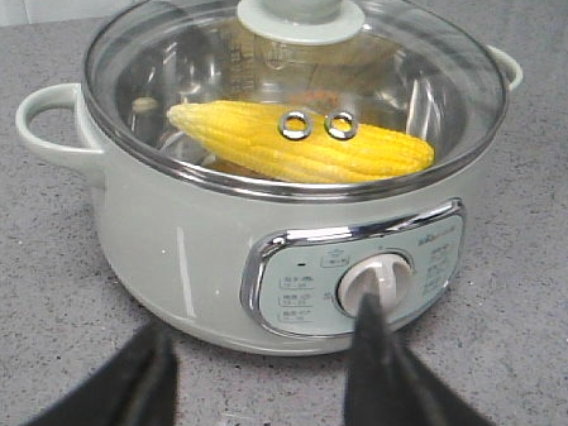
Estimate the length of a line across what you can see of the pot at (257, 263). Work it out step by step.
True size ≈ 23.7 cm
Opposite edges: (89, 47), (460, 258)
Apparent size = sqrt((460 - 89)^2 + (258 - 47)^2) = 427 px
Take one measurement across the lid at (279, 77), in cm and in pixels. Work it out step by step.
True size ≈ 23.2 cm
Opposite edges: (84, 77), (502, 77)
Apparent size = 502 - 84 = 418 px
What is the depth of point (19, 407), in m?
0.338
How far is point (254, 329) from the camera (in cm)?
32.3
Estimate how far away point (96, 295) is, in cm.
39.8
